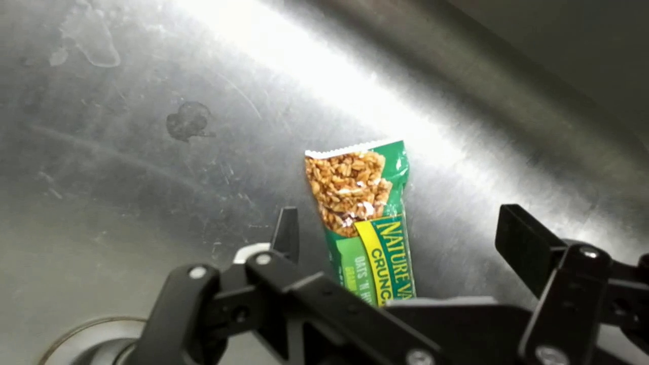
Where along the depth axis is the green packet at <362, 218>, counting from the camera? I need it in cm. Roughly is fine. Tell me briefly.

18 cm or so.

Give me the direct distance from the spot at <321, 34> to the green packet at <362, 218>. I need it in cm. Roughly is fine. Tell me briefly.

Straight line: 10 cm.

Is the spot at <621, 202> or the spot at <544, 276> the nearer one? Answer in a sentence.

Pretty sure it's the spot at <544, 276>.

How far is the spot at <64, 195> from me, looking through this camera? I need it in cm. Roughly is fine. Answer in a sentence.

I'd estimate 20 cm.

